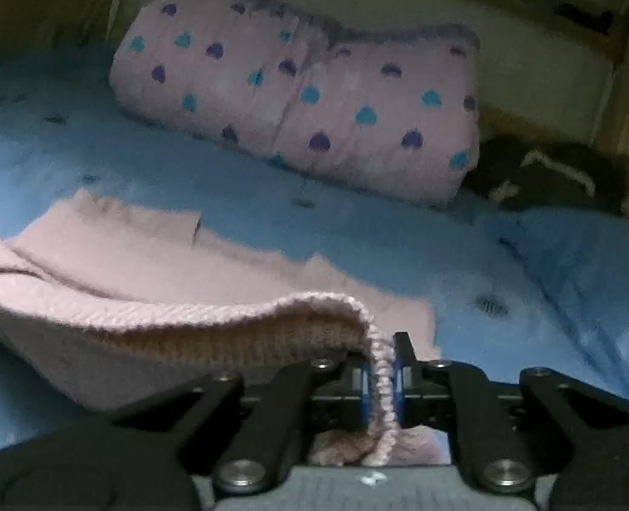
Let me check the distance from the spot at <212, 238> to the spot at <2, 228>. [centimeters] Looks like 26 centimeters.
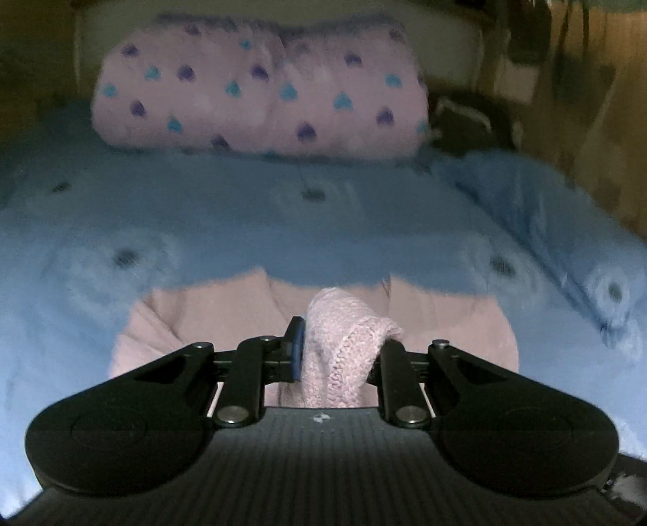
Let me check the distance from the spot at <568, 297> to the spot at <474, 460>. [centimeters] Looks like 55 centimeters.
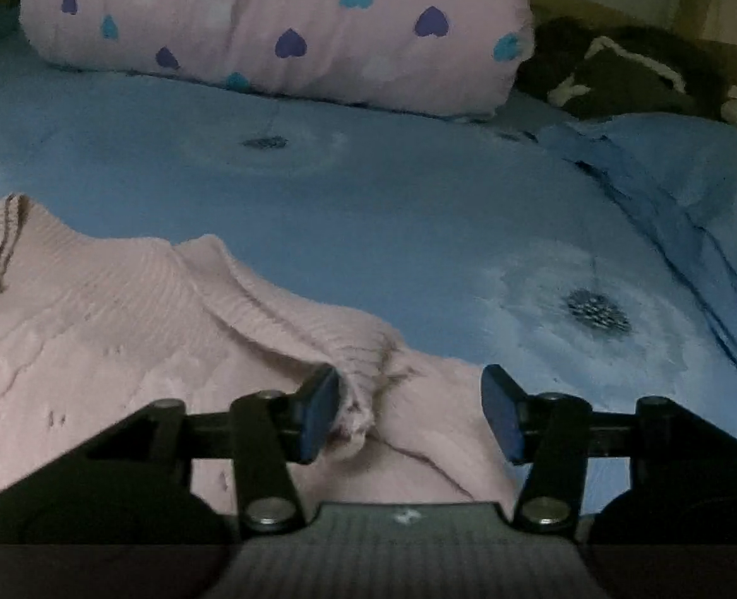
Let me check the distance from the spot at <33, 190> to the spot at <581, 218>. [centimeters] Looks like 52 centimeters.
